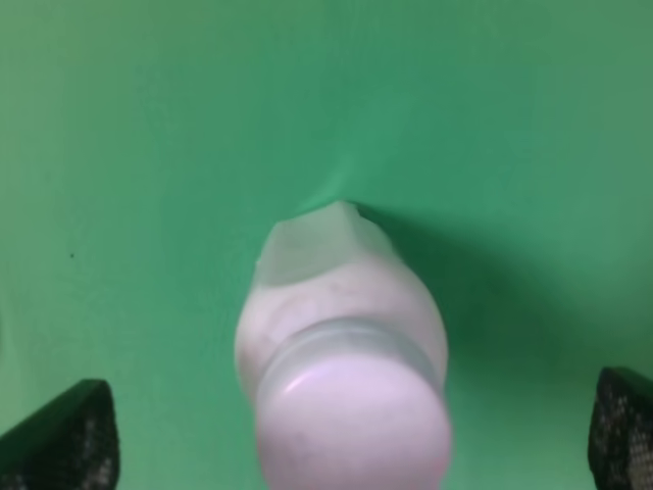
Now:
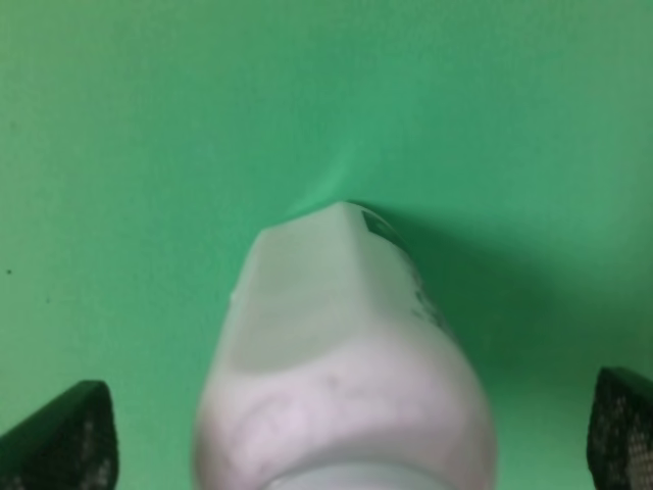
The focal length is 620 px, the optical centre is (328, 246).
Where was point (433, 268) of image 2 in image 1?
[414, 258]
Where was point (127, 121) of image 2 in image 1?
[170, 137]
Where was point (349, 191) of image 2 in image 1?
[346, 194]
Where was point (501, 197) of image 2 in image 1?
[468, 200]
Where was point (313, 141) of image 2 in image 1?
[318, 154]
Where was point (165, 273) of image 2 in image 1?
[196, 260]
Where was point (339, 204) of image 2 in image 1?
[337, 202]
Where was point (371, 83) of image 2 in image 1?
[364, 108]
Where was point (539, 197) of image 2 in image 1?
[498, 200]
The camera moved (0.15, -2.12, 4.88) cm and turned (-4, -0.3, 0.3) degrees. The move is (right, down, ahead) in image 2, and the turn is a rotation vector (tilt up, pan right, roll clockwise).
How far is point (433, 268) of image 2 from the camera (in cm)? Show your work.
Same point in image 1: (414, 258)
Lens distortion: small
Corrected for the turn = (414, 258) rotated by (4, 0.3, -0.3) degrees = (417, 214)
Shift in y = 214 − 268 = -54 px
Pixels from centre = 214 − 246 = -32 px
Depth = (focal length × move down − pixels from centre × move ahead) ÷ shift = (620 × (-2.12) − (-32) × 4.88) ÷ (-54) = (-1314.4 − (-156.16)) ÷ (-54) = -1158.24 ÷ (-54) = 21.4 cm
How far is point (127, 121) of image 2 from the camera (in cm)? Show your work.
Same point in image 1: (170, 137)
Lens distortion: small
Corrected for the turn = (170, 137) rotated by (4, 0.3, -0.3) degrees = (170, 93)
Shift in x = 170 − 127 = 43 px
Pixels from centre = 170 − 328 = -158 px
Depth = (focal length × move right − pixels from centre × move ahead) ÷ shift = (620 × 0.15 − (-158) × 4.88) ÷ 43 = (93 − (-771.04)) ÷ 43 = 864.04 ÷ 43 = 20.1 cm
